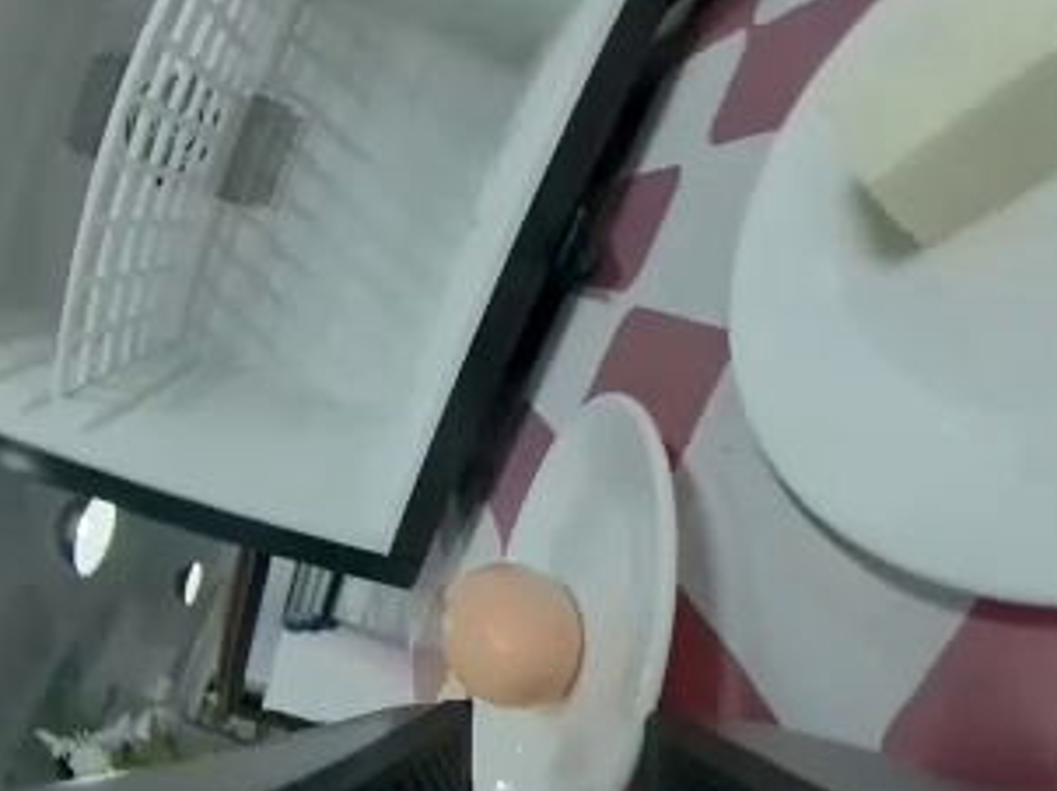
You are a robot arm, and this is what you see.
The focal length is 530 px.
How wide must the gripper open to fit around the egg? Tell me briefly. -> Something like 41 mm.
